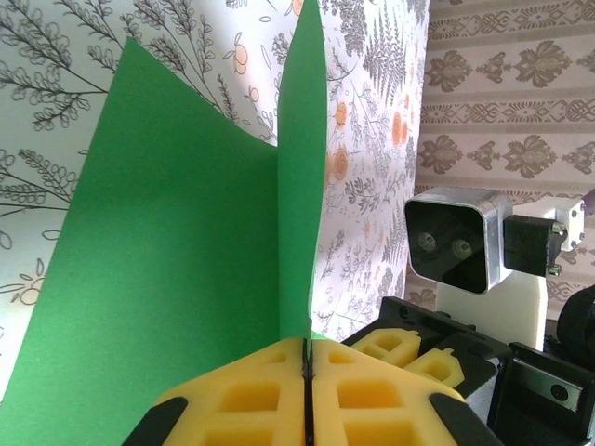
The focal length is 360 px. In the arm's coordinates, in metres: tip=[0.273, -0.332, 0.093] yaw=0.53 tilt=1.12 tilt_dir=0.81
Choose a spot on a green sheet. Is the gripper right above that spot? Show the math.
Green sheet: pixel (162, 292)
Where the gripper would land: (118, 303)
Error right in the picture ≈ 0.017 m
Error up in the picture ≈ -0.002 m
Picture right, in the arm's axes = (cos(yaw), sin(yaw)) = (cos(0.53), sin(0.53)) = (0.863, 0.506)
Picture up, in the arm's axes = (-sin(yaw), cos(yaw)) = (-0.506, 0.863)
Move = error right * picture right + error up * picture up = 0.017 * (0.863, 0.506) + (-0.002) * (-0.506, 0.863) = (0.016, 0.007) m
New position = tip + move = (0.273, -0.332) + (0.016, 0.007) = (0.289, -0.325) m
Length of the move = sqrt(0.016^2 + 0.007^2) = 0.017 m
Lined up (within 0.02 m)? 0.017 < 0.02, so yes
